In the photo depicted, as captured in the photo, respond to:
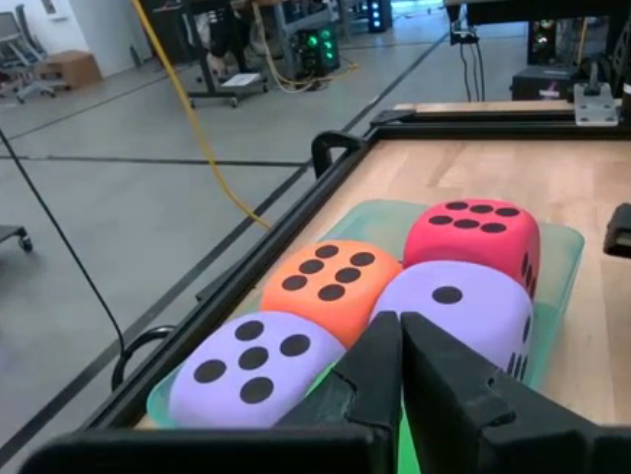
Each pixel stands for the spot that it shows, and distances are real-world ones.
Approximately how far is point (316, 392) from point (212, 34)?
5.046 meters

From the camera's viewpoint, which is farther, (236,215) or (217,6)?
(217,6)

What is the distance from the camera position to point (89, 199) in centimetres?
299.4

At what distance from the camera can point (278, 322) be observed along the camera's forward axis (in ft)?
0.874

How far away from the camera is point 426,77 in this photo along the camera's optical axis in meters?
4.081

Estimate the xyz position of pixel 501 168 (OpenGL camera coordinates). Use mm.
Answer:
(231, 84, -564)

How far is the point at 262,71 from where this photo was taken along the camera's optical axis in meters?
4.856

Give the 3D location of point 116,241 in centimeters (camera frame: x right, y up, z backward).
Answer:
(-99.6, -2.3, -244.4)

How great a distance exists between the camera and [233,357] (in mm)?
250

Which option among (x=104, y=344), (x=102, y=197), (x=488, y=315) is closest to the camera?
(x=488, y=315)

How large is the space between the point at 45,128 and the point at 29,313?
340.4 cm

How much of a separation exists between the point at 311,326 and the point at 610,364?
0.665 feet

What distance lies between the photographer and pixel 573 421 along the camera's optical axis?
0.055 metres

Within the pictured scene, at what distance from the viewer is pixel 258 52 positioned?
4.800 meters

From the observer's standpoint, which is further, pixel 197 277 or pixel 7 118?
pixel 7 118

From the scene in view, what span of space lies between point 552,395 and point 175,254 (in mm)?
2090

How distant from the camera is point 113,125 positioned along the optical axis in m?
4.413

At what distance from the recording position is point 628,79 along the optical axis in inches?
22.27

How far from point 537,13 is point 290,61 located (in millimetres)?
3938

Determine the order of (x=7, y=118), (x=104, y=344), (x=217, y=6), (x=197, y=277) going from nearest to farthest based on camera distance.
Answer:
(x=104, y=344) < (x=197, y=277) < (x=217, y=6) < (x=7, y=118)

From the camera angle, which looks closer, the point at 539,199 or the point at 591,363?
the point at 591,363

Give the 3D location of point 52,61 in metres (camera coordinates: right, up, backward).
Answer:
(-3.061, 2.049, -5.754)

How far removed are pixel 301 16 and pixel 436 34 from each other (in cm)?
148.8
